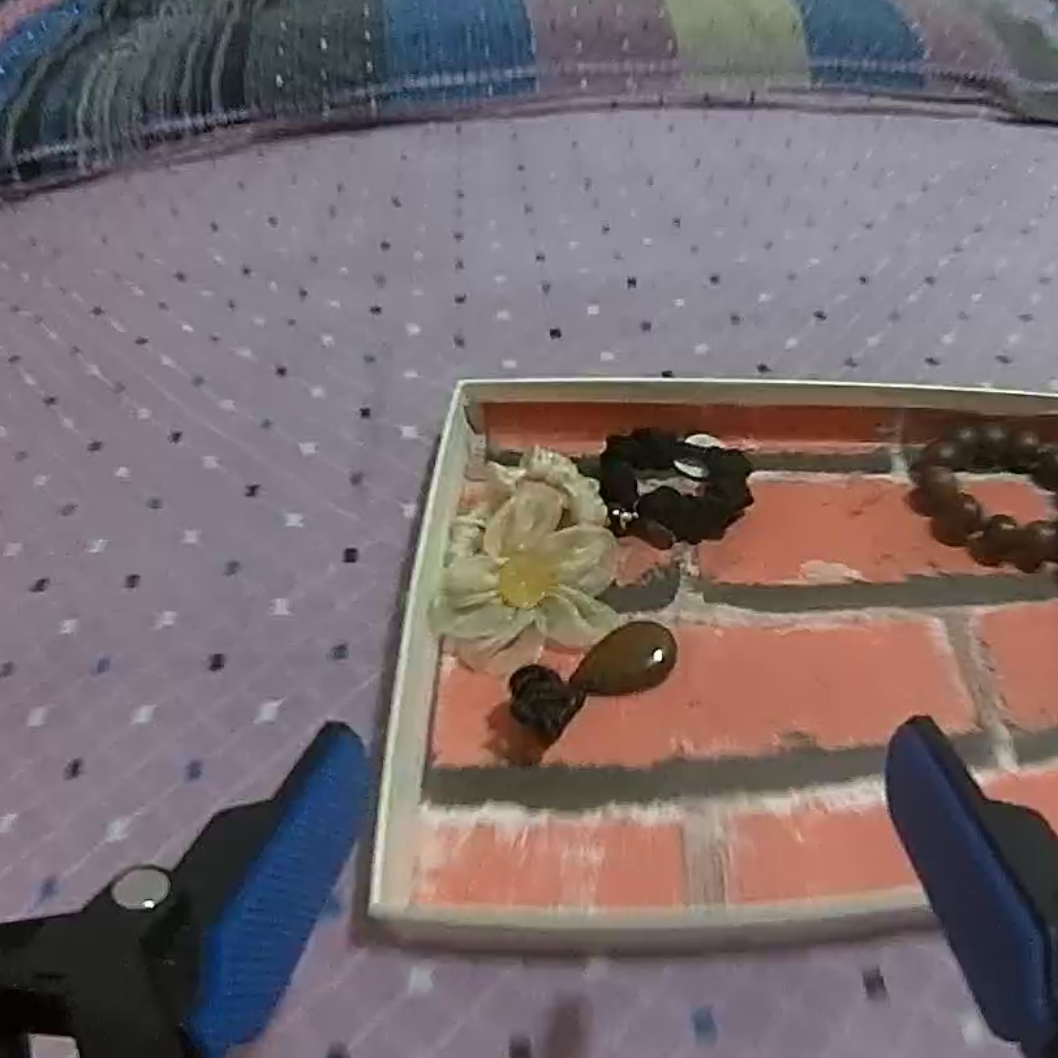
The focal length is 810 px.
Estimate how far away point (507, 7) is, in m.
0.77
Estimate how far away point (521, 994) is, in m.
0.20
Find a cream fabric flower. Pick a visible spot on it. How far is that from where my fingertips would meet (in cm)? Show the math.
Where the fingertips would meet: at (618, 716), depth ≈ 13.1 cm
Cream fabric flower: at (523, 584), depth ≈ 28.6 cm
Ahead = object depth - fingertip depth = 28.6 - 13.1 = 15.5 cm
Right of the fingertips ≈ -3.5 cm
Down from the fingertips ≈ -0.7 cm
Straight-line distance = √(ahead² + right² + down²) = √(15.5² + (-3.5)² + (-0.7)²) = 15.9 cm
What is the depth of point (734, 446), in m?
0.38
